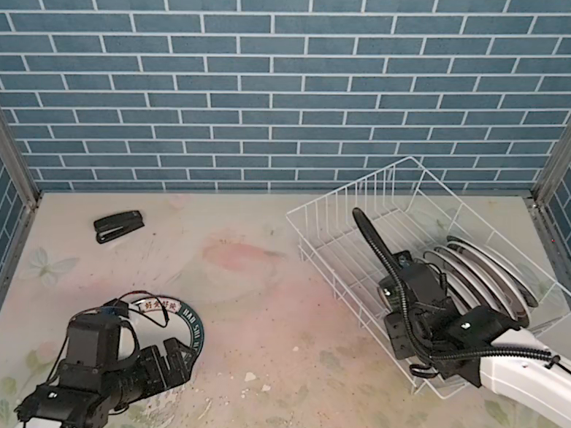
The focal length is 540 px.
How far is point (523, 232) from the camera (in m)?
1.20
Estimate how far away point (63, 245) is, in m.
1.14
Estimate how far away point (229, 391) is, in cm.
93.3
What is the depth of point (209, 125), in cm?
113.6
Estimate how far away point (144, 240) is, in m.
1.14
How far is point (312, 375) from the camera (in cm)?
95.5
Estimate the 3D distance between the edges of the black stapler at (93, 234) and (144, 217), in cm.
11.0
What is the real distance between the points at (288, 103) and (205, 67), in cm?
17.9
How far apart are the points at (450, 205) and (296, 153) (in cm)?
34.5
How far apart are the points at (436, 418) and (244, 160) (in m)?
0.66
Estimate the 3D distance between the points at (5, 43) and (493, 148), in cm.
100.9
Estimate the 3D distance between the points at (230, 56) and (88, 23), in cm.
25.6
